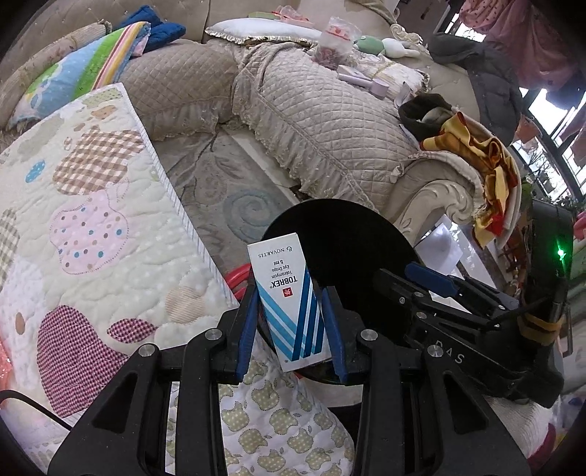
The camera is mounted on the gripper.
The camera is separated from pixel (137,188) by 18 centimetres.
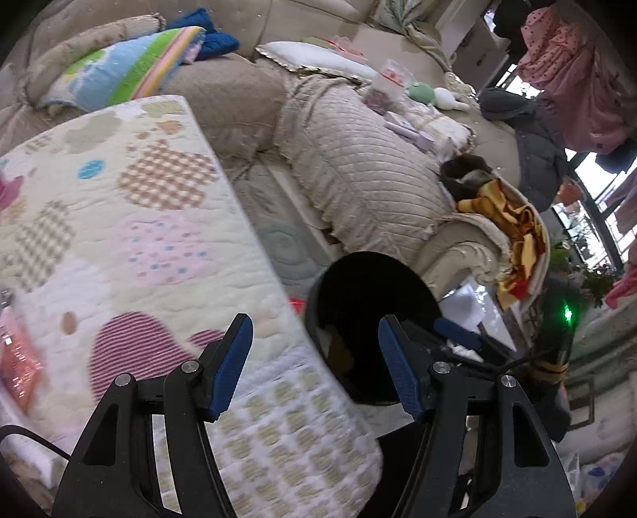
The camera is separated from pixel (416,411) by 6 centimetres.
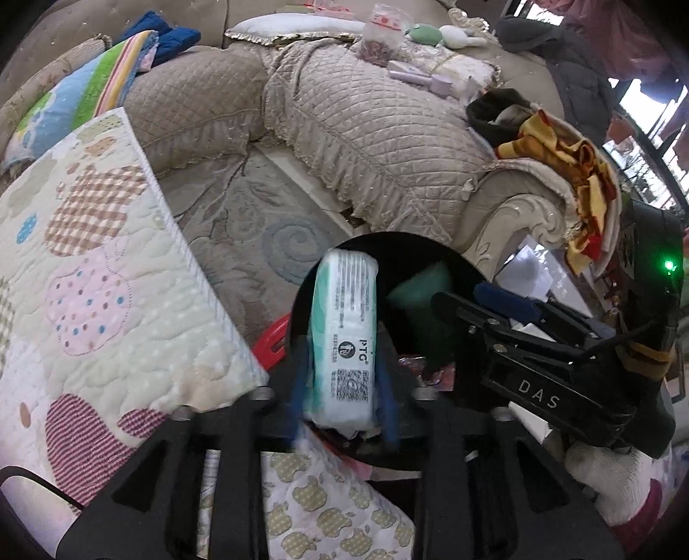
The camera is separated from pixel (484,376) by 10 centimetres.
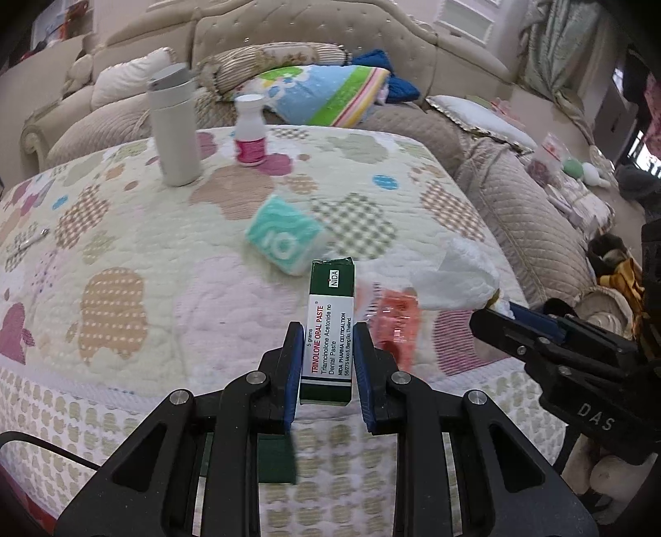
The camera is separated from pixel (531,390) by 20 centimetres.
